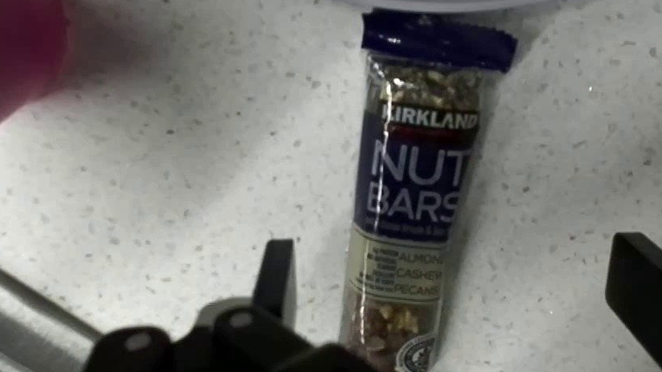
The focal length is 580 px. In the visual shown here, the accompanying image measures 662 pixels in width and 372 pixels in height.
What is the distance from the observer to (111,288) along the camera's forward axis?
8.79 inches

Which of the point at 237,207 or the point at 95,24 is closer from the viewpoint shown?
the point at 95,24

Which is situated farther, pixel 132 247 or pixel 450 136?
pixel 132 247

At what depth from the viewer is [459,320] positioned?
22.4 centimetres

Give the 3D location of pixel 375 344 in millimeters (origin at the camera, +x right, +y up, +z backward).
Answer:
(16, -57, -208)

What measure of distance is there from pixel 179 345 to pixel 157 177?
0.103 metres

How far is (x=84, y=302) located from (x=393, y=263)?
121 millimetres

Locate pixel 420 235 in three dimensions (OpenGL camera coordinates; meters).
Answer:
(0.029, -0.016, -0.190)

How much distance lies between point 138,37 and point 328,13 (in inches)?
2.41

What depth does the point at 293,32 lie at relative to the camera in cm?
18.7

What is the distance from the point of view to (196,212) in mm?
211

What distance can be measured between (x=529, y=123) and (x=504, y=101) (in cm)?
1.2

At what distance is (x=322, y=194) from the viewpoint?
207mm

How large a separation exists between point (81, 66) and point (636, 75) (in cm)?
18.1

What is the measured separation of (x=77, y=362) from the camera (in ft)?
0.771

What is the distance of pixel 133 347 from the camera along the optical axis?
0.343ft

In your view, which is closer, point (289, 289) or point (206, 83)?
point (289, 289)

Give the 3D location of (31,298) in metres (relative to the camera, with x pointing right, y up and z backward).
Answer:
(-0.115, -0.043, -0.226)

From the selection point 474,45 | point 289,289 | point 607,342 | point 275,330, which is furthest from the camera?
point 607,342

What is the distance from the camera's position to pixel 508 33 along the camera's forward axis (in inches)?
7.02

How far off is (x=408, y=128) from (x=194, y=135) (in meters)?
0.073

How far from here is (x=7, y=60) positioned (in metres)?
0.150

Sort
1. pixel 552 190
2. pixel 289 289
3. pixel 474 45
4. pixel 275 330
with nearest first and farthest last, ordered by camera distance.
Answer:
1. pixel 275 330
2. pixel 289 289
3. pixel 474 45
4. pixel 552 190
